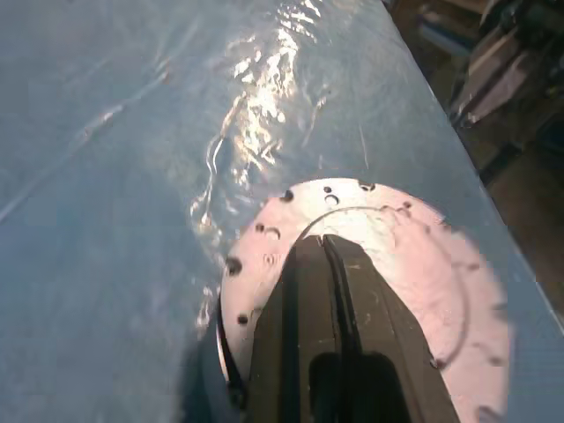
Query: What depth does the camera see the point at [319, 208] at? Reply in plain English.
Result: Close to 120 millimetres.
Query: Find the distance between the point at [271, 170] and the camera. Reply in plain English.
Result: I'd say 216 millimetres.
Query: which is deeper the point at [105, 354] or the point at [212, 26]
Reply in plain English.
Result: The point at [212, 26], by depth.
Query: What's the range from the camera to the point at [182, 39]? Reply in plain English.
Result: I'd say 315 millimetres.
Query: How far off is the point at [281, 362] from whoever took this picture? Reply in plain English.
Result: The camera is 61 millimetres from the point at [281, 362].
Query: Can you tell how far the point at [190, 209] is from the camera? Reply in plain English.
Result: 175 millimetres, roughly.
